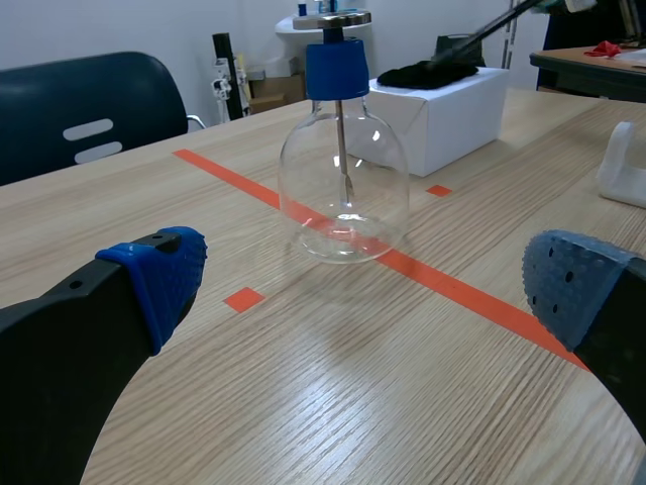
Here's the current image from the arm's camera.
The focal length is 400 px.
- The spot at column 242, row 40 or the spot at column 465, row 274, farther from camera?
- the spot at column 242, row 40
- Distance of the spot at column 18, row 85 from the lens?
- 728 millimetres
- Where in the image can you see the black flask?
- No black flask in view, so I can't say.
- Looking at this photo, what's the depth of the flask?
- 257 millimetres
